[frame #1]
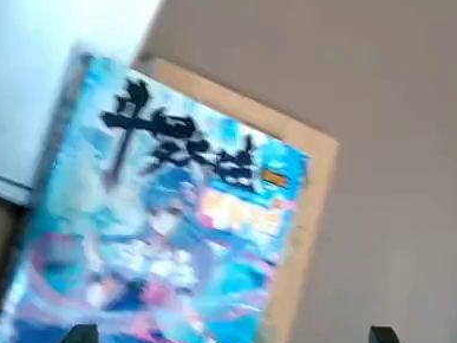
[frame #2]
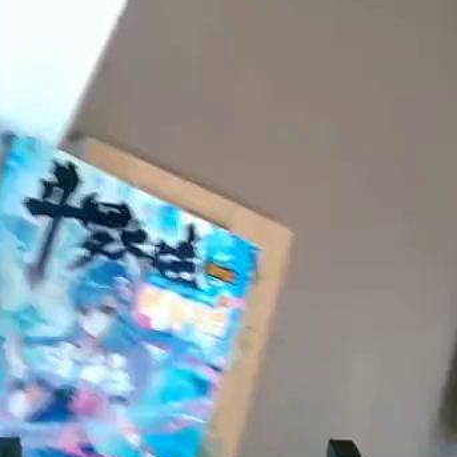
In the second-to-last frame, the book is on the left.
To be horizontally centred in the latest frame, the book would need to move right.
